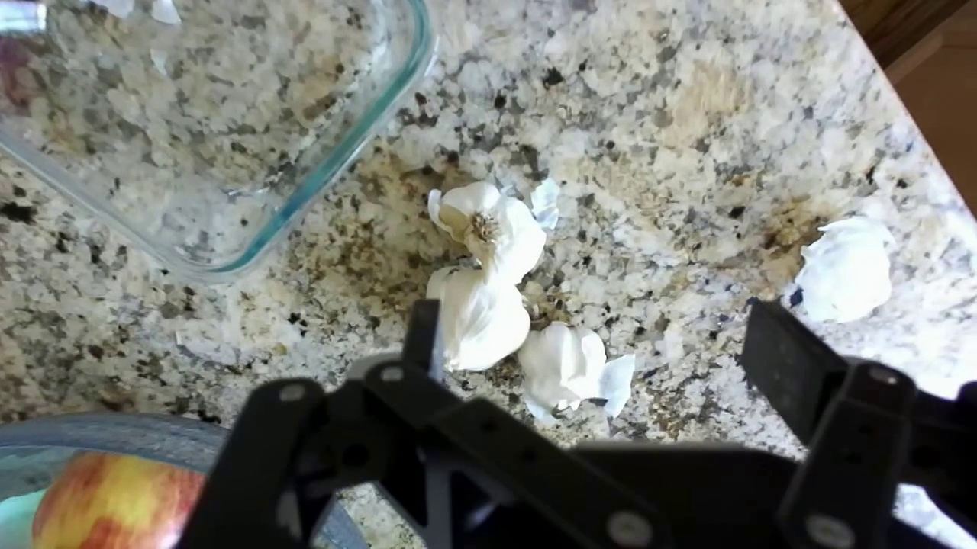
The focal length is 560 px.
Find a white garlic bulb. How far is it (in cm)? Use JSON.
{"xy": [486, 219], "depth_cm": 27.2}
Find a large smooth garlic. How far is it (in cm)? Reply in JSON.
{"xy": [843, 277], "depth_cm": 30.8}
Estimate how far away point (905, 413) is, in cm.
10.2
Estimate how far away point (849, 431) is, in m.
0.09
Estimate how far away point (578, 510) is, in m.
0.07
